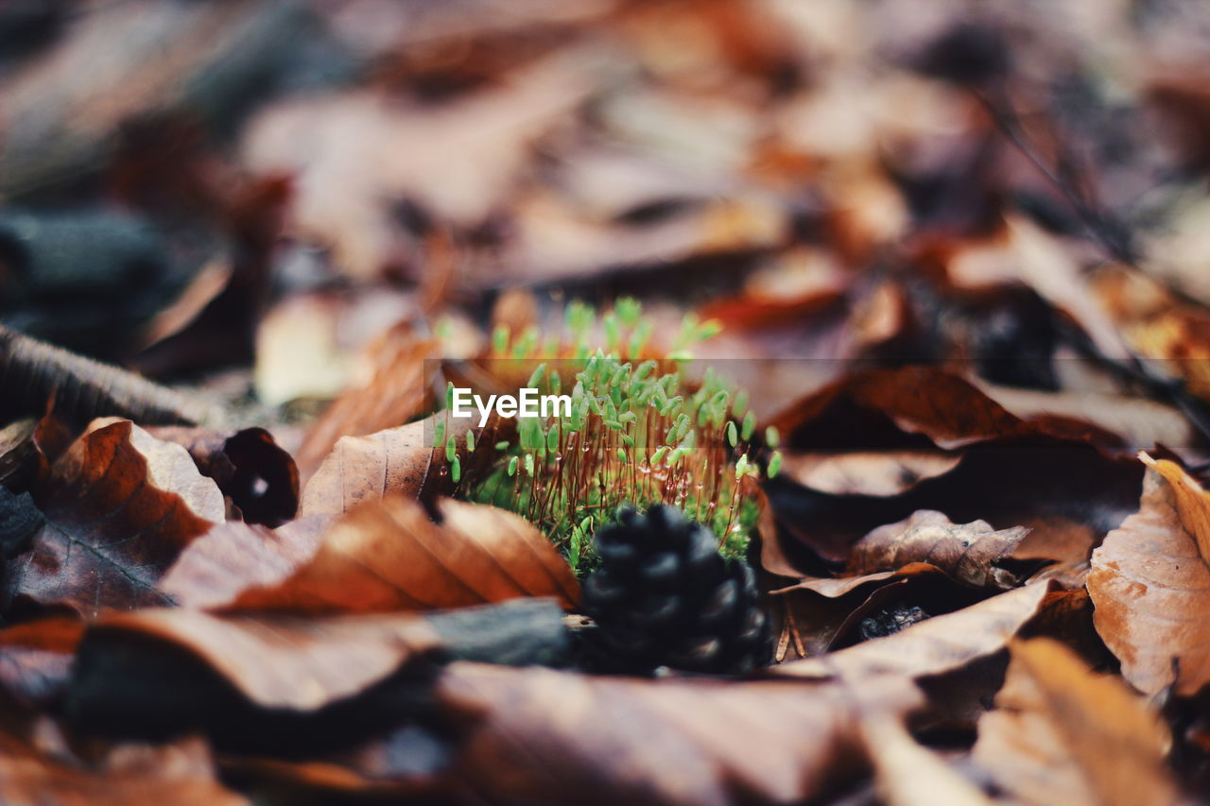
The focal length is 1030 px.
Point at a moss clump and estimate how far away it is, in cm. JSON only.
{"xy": [625, 436], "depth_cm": 11.9}
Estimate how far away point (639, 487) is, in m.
0.124
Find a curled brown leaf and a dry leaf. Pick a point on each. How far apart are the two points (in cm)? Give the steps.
Curled brown leaf: pixel (112, 521), depth ≈ 11.0 cm
Dry leaf: pixel (272, 651), depth ≈ 8.5 cm
Offset across the image ≈ 2.6 cm
Depth offset = 11.0 - 8.5 = 2.5 cm
Straight-line distance = sqrt(offset across the image^2 + depth offset^2) = sqrt(2.6^2 + 2.5^2) = 3.6 cm
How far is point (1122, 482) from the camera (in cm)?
12.4
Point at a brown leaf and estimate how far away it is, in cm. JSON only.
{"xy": [976, 490], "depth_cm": 13.0}
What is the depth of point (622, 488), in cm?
12.3
